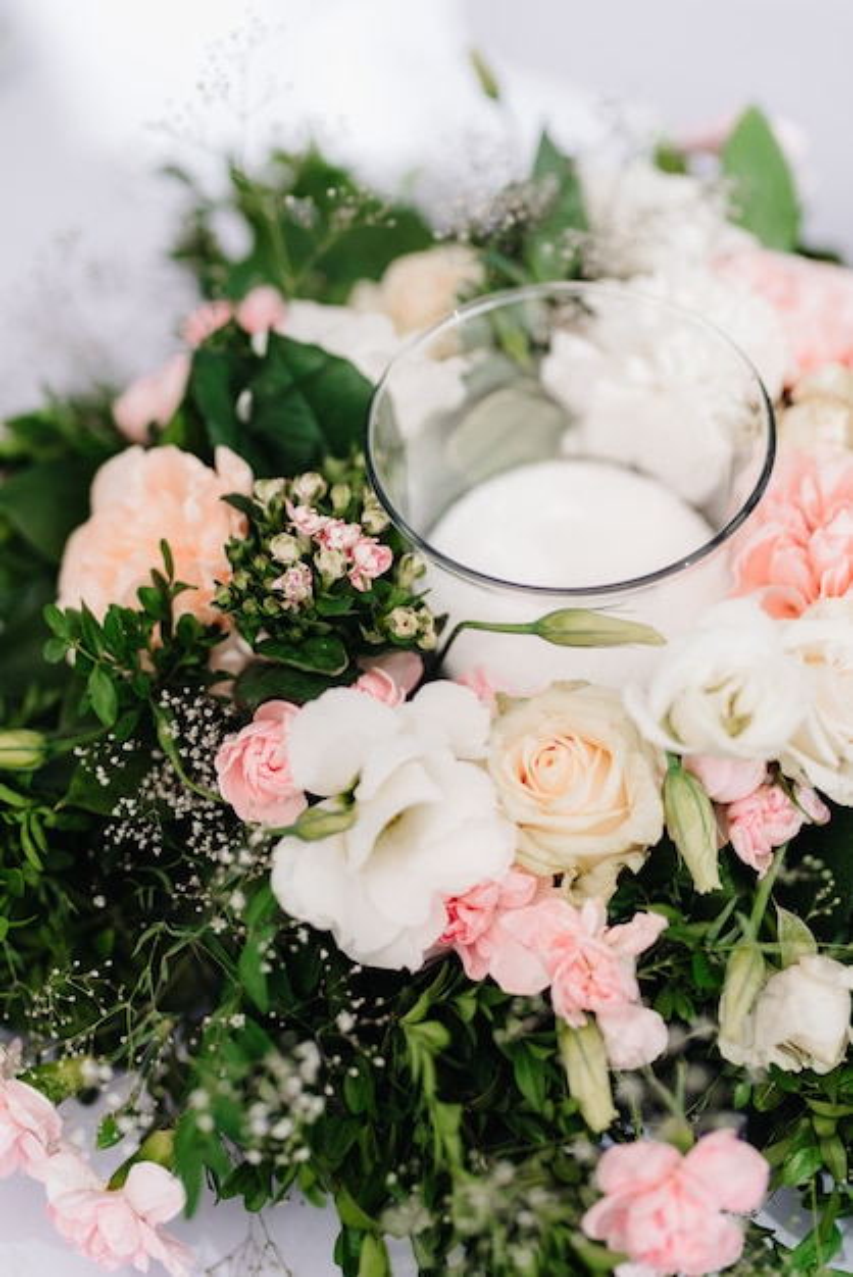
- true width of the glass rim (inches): 4
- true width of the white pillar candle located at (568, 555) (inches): 3
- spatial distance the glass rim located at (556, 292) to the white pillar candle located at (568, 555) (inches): 3
